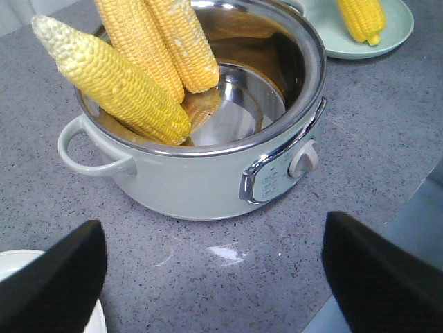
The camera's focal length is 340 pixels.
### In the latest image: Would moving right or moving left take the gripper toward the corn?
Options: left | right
left

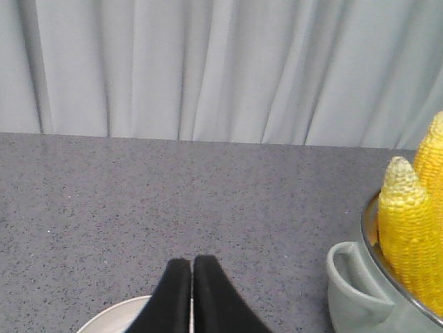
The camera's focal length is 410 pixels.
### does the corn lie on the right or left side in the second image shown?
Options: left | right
right

